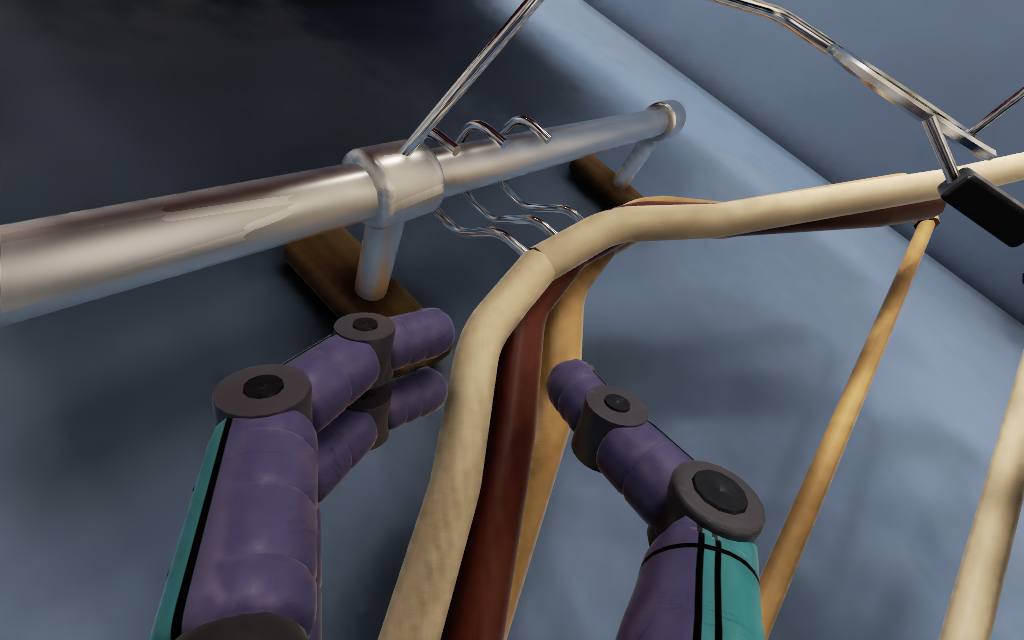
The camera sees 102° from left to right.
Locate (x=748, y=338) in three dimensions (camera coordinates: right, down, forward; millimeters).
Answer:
(159, 12, 282)

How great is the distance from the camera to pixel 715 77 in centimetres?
66.8

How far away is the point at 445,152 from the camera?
13.4 cm

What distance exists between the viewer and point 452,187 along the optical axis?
13.7cm

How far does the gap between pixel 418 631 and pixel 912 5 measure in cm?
80.9

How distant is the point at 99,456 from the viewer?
0.115 meters

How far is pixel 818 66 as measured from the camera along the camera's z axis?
1.940 ft

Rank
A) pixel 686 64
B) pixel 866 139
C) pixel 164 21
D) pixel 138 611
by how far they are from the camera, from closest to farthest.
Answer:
pixel 138 611 < pixel 164 21 < pixel 866 139 < pixel 686 64

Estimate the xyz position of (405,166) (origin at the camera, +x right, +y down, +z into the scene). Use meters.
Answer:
(-0.030, -0.043, 0.118)

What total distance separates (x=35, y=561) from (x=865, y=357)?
10.76 inches

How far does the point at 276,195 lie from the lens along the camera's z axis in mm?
97

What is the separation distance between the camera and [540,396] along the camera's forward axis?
11.9cm

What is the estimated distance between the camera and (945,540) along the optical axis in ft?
0.772

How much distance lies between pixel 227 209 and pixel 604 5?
842 millimetres

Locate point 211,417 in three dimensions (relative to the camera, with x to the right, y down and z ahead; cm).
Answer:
(-9.4, 3.1, 13.1)

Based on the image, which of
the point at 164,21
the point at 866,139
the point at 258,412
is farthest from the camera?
the point at 866,139

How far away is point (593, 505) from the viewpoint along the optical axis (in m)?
0.164

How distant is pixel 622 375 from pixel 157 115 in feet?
0.838

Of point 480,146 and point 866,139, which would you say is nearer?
point 480,146

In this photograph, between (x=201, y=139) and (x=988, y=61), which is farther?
(x=988, y=61)

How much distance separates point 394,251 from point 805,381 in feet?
0.910

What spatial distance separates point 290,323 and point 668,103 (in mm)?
246

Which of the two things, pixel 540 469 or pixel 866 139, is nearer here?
pixel 540 469
